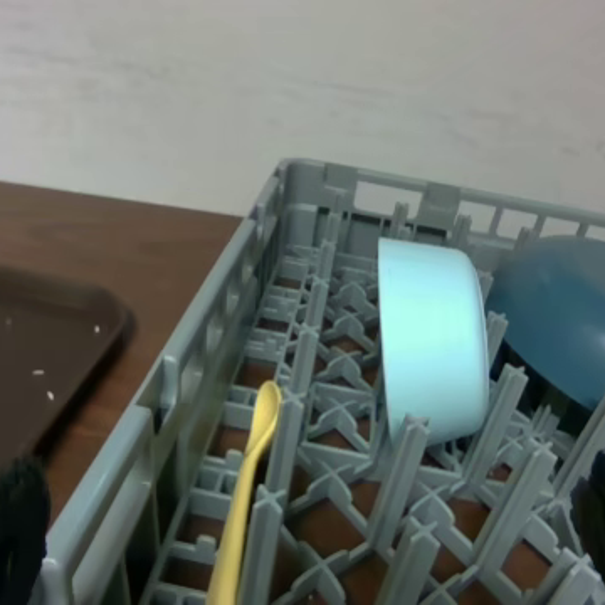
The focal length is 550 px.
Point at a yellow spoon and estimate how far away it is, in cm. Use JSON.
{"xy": [231, 535], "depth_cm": 24.0}
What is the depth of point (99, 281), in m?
0.459
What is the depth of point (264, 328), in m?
0.422
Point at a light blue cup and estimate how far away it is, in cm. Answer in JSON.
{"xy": [436, 363], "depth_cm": 25.0}
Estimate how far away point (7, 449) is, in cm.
29.5
